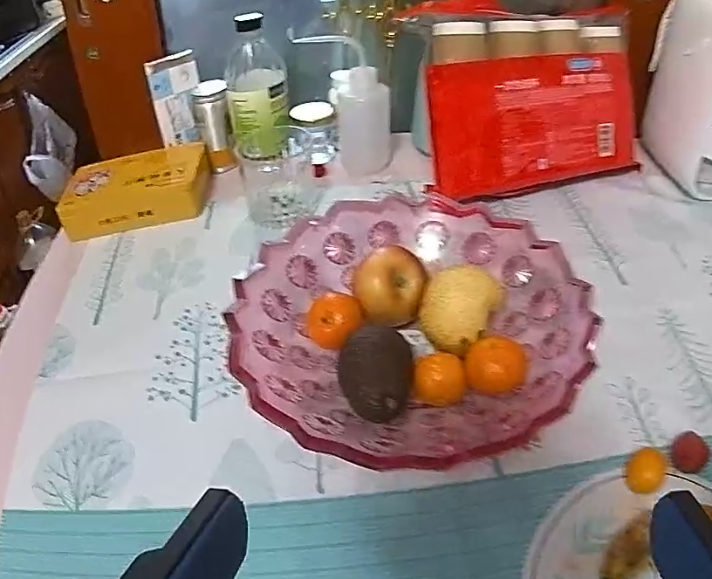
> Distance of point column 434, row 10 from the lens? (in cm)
It's 51.8cm away.
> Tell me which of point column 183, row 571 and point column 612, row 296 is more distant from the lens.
Point column 612, row 296 sits farther back.
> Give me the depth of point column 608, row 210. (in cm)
That's 58.3cm.
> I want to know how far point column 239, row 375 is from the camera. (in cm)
Depth: 34.7cm.
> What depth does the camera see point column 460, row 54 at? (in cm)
Estimated at 51.5cm.
